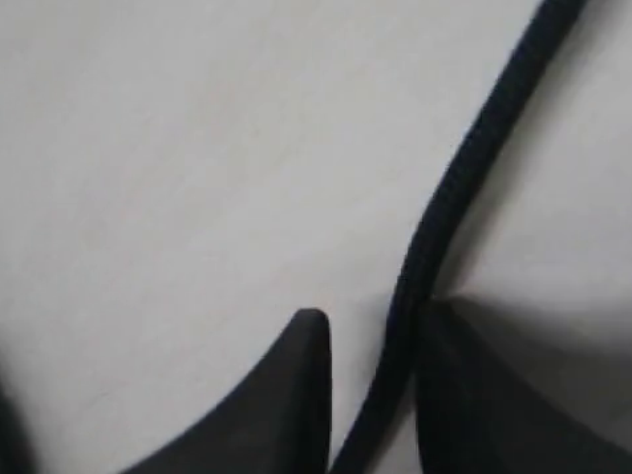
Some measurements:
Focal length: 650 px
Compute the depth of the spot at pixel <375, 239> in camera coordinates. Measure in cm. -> 12.2 centimeters
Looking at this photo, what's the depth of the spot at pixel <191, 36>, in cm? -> 15.2 centimeters
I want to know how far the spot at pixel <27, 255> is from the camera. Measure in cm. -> 20.4 centimeters
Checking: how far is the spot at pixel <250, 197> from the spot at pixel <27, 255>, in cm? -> 9.6 centimeters
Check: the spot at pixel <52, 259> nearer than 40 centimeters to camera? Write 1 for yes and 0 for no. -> 1
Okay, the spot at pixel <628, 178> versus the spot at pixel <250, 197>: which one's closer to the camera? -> The spot at pixel <628, 178>
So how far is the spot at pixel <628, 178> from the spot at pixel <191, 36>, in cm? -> 10.2 centimeters
